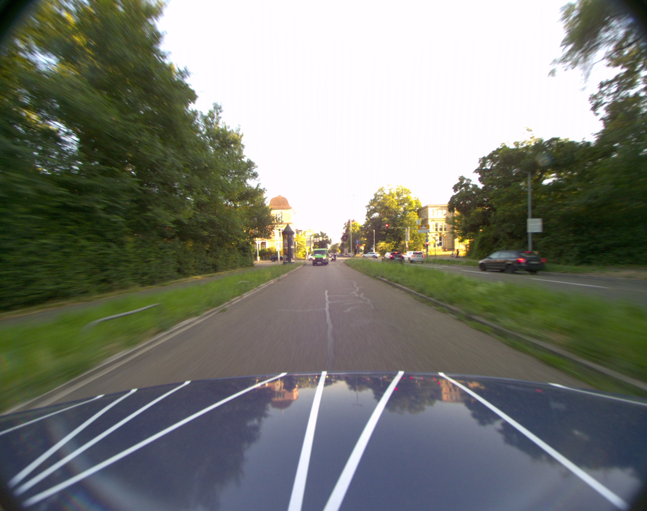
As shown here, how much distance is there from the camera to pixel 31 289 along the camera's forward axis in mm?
6409

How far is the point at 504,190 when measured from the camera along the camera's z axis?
22.0 meters

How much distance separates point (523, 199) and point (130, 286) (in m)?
28.3

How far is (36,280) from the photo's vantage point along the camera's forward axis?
20.3ft

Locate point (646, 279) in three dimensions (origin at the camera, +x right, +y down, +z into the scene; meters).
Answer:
(14.34, 0.97, 10.12)

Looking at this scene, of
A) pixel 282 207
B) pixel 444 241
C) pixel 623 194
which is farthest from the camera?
pixel 444 241

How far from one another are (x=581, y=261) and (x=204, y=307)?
25.0 m

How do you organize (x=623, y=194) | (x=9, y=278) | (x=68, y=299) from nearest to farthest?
(x=9, y=278) < (x=68, y=299) < (x=623, y=194)

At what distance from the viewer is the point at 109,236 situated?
8.63 metres

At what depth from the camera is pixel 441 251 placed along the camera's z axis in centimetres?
6790

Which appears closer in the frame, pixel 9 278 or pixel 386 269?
pixel 9 278

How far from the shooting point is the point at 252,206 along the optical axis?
87.4 feet

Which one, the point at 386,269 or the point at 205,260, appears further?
the point at 205,260

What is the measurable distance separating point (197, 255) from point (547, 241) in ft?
89.4

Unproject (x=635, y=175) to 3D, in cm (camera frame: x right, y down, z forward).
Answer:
(1670, -442, 1220)

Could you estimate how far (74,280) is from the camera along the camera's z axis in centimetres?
745

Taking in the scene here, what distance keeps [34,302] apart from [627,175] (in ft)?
83.3

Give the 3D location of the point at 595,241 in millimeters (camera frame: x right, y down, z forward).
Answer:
(19474, -1165, 16350)

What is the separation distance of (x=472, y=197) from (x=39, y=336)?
31944 mm

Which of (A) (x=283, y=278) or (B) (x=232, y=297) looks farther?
(A) (x=283, y=278)

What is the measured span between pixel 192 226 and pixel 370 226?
69.0 meters

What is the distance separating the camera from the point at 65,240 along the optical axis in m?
7.16

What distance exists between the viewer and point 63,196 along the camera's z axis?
7.08 m
